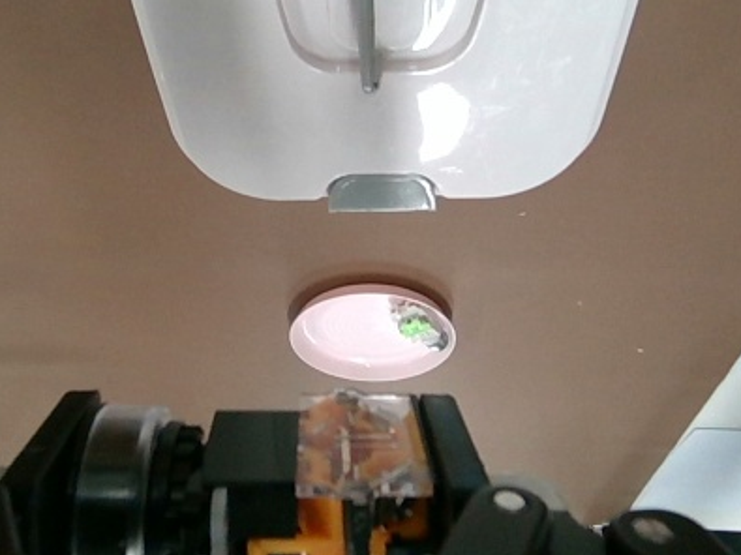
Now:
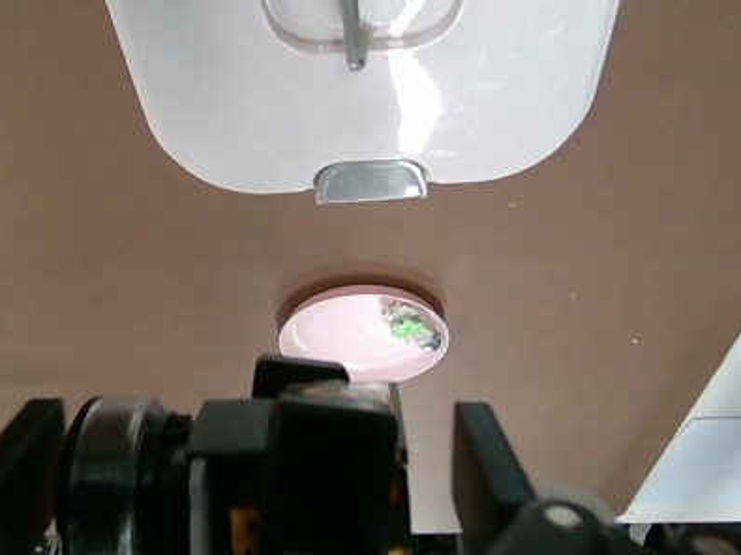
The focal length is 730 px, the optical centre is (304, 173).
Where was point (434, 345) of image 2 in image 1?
[441, 345]
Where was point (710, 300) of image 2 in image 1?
[715, 315]
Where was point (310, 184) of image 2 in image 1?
[323, 193]
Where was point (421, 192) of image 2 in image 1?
[429, 205]
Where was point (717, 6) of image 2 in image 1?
[732, 32]
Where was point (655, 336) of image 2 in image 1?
[660, 347]
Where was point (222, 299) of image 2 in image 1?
[236, 291]
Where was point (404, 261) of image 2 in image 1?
[414, 263]
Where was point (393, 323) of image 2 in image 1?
[401, 322]
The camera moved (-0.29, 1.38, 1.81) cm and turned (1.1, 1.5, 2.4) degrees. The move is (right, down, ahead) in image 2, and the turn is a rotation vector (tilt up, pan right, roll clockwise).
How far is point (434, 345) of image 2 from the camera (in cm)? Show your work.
Same point in image 1: (441, 345)
Lens distortion: small
Corrected for the turn = (441, 345) rotated by (-1.1, -1.5, -2.4) degrees = (429, 354)
Disparity in y = 354 - 345 = 9 px, too small to triangulate
Depth by eye ≈ 79.1 cm
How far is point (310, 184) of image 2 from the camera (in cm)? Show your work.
Same point in image 1: (323, 193)
Lens distortion: small
Corrected for the turn = (323, 193) rotated by (-1.1, -1.5, -2.4) degrees = (305, 207)
Disparity in y = 207 - 184 = 23 px
Pixels from centre = 207 - 173 = 34 px
Depth = (focal length * move down - pixels from centre * move ahead) / disparity = (730 * 1.38 - 34 * 1.81) / 23 = (1007.4 - 61.54) / 23 = 945.86 / 23 = 41.1 cm
